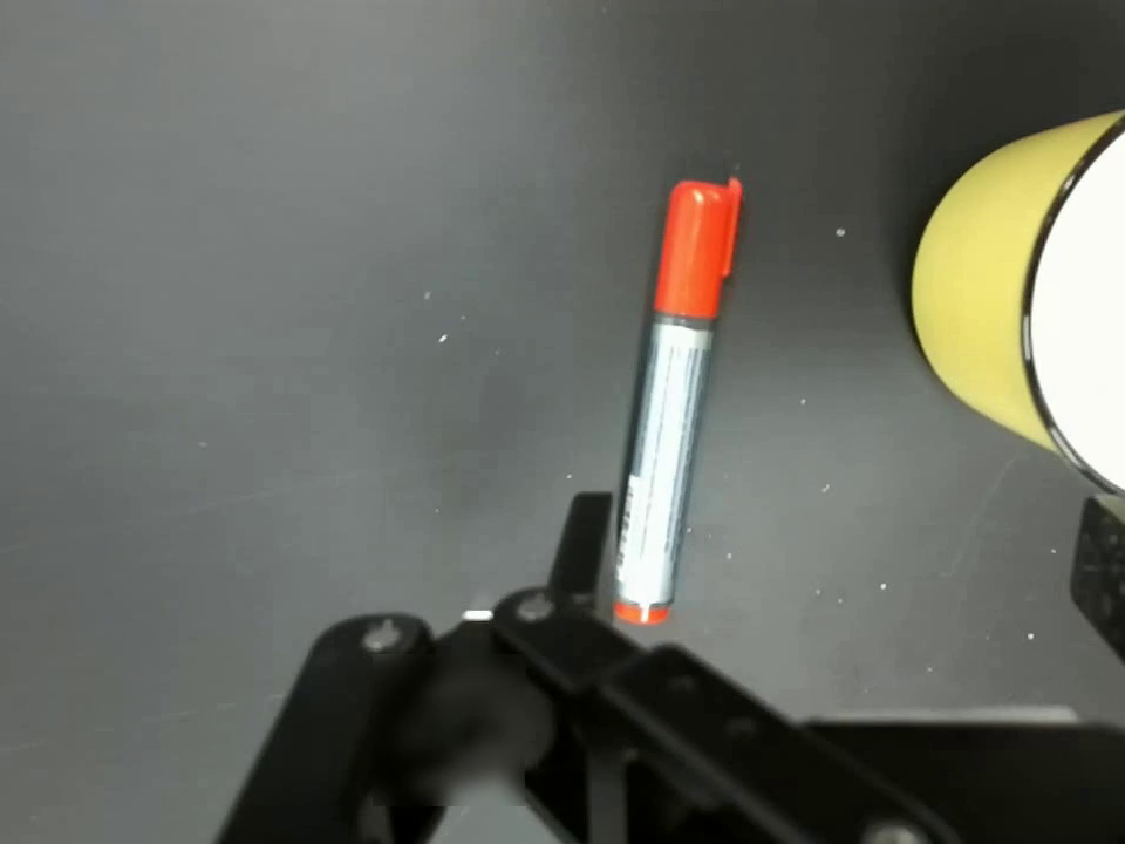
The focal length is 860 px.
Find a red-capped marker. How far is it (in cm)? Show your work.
Position in the image: (703, 203)
Opposite edges: (635, 623), (709, 183)
Size in the image = √((709 - 635)² + (623 - 183)²) = 446 px
Physical size ≈ 13.4 cm
Distance from the camera = focal length × physical size / size in the image = 860 × 13.4 / 446 = 25.8 cm
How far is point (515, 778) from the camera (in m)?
0.115
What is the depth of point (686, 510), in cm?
26.6
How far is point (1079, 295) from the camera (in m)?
0.180
